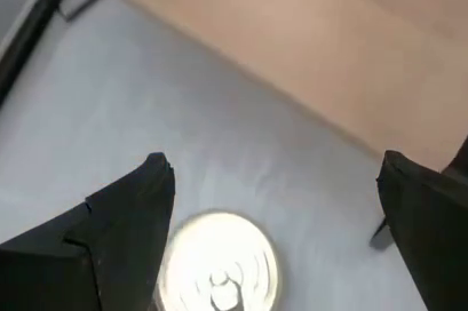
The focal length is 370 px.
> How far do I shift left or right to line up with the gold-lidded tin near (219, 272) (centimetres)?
2.5cm to the left.
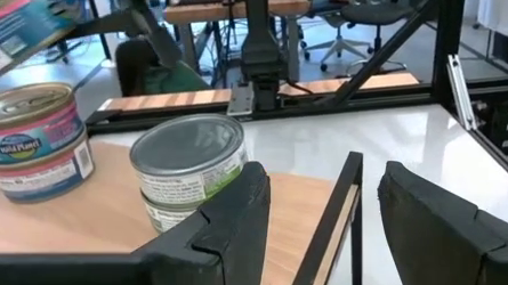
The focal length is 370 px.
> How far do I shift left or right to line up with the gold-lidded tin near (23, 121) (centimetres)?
22.8cm to the left.
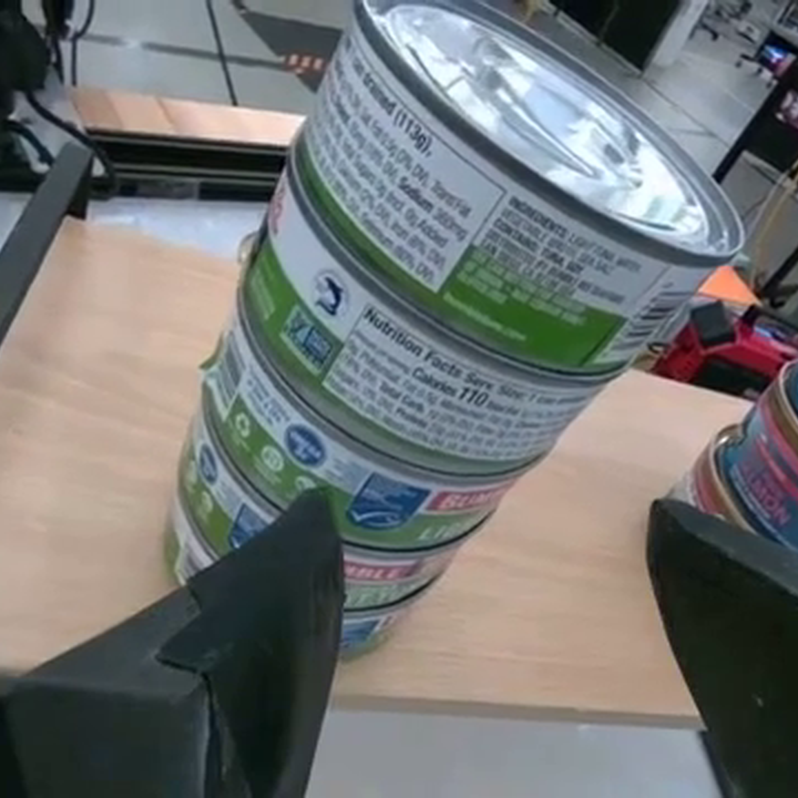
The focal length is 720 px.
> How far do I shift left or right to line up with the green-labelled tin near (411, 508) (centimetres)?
1.7cm to the left.
